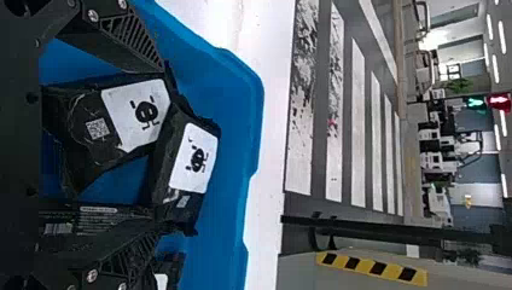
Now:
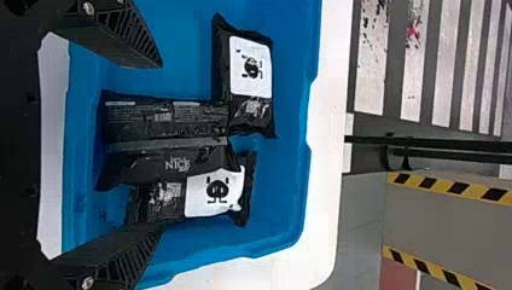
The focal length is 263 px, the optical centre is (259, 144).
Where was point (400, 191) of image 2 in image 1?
[328, 272]
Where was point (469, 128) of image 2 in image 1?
[380, 208]
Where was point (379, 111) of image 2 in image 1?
[307, 191]
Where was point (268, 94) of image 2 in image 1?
[203, 190]
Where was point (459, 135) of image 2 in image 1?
[373, 216]
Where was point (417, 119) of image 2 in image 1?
[339, 199]
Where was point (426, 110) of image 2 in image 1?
[346, 192]
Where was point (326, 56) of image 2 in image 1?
[264, 145]
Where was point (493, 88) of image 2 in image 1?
[393, 175]
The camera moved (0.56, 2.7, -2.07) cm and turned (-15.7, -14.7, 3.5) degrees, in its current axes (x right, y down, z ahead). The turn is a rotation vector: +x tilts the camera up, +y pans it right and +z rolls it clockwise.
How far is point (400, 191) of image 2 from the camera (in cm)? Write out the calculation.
Same point in image 1: (328, 272)
Lens distortion: small
Corrected for the turn = (328, 272) rotated by (15.7, 14.7, -3.5) degrees = (403, 193)
Shift in x = 403 - 400 = 3 px, too small to triangulate
Estimated depth: about 211.7 cm
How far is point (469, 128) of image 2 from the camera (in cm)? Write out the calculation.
Same point in image 1: (380, 208)
Lens distortion: small
Corrected for the turn = (380, 208) rotated by (15.7, 14.7, -3.5) degrees = (472, 128)
Shift in x = 472 - 469 = 3 px, too small to triangulate
Estimated depth: about 358.0 cm
